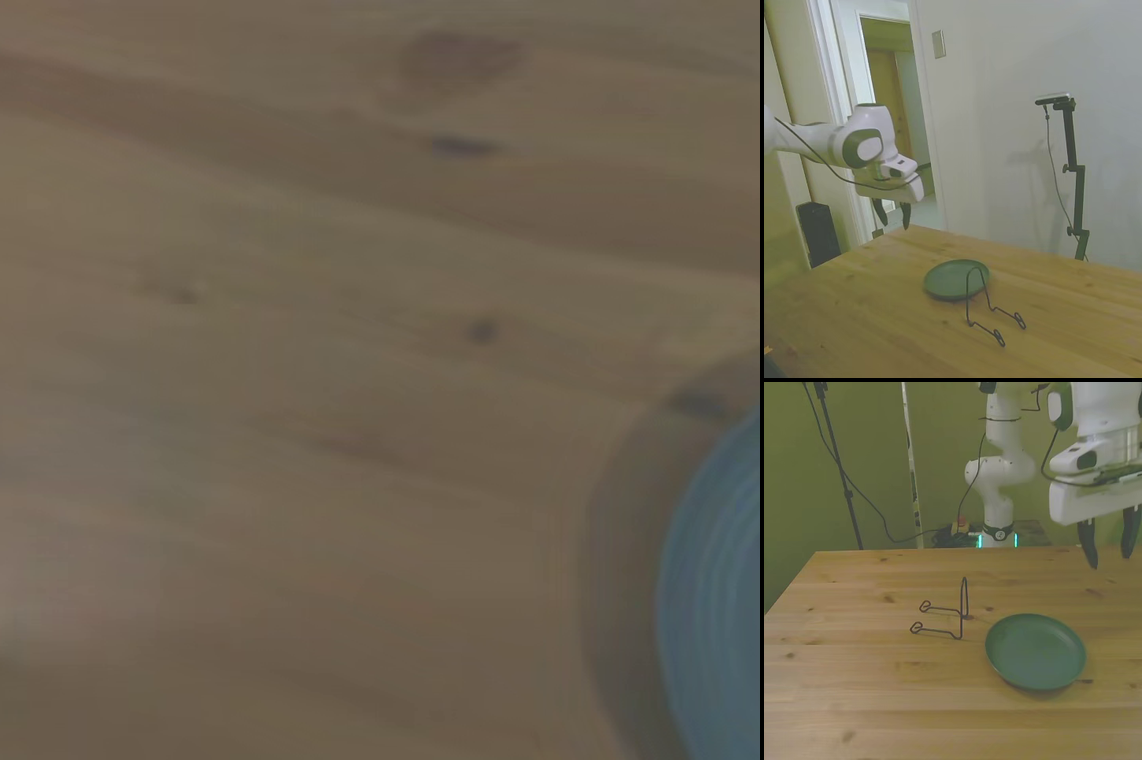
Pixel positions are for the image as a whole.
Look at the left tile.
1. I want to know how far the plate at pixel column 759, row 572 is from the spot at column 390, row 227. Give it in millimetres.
Approximately 179 millimetres.
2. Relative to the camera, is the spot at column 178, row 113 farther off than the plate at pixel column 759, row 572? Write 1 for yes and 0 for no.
1
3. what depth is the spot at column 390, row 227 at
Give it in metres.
Approximately 0.378 metres.
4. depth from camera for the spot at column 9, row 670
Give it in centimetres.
Approximately 34.5 centimetres.
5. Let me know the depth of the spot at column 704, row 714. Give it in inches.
Approximately 12.8 inches.
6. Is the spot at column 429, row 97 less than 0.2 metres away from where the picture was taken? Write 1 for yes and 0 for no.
0
